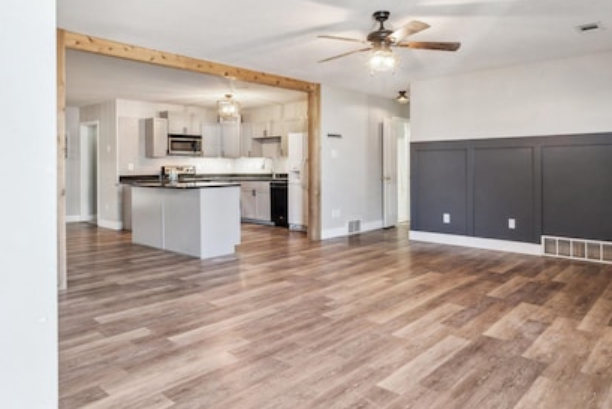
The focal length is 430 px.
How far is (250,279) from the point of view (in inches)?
182

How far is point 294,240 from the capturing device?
7.07 m

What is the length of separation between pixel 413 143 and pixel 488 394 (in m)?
5.07

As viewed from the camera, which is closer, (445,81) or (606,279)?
(606,279)

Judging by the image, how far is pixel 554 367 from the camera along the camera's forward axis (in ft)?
8.78

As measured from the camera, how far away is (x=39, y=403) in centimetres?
75

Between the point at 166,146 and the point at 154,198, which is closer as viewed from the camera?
the point at 154,198

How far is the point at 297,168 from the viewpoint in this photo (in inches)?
330

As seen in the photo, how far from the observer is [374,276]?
15.6 ft

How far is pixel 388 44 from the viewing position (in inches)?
147

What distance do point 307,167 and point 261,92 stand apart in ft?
5.47

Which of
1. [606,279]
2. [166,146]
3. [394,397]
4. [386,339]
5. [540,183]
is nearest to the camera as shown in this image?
[394,397]

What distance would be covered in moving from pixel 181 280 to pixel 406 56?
3670 millimetres

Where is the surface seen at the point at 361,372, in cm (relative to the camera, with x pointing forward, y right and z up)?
(261, 32, -95)

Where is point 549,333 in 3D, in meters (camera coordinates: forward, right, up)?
(3.20, 1.75, -0.90)

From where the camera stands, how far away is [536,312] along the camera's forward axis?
363 cm

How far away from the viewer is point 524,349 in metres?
2.92

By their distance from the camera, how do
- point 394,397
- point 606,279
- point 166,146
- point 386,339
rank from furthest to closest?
point 166,146, point 606,279, point 386,339, point 394,397

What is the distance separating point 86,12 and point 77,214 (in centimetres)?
649

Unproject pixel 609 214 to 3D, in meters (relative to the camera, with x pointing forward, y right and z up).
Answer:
(5.31, 3.72, -0.11)

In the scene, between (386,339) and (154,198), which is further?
(154,198)

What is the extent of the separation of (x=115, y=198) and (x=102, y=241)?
5.16ft

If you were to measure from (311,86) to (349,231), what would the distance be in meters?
2.61
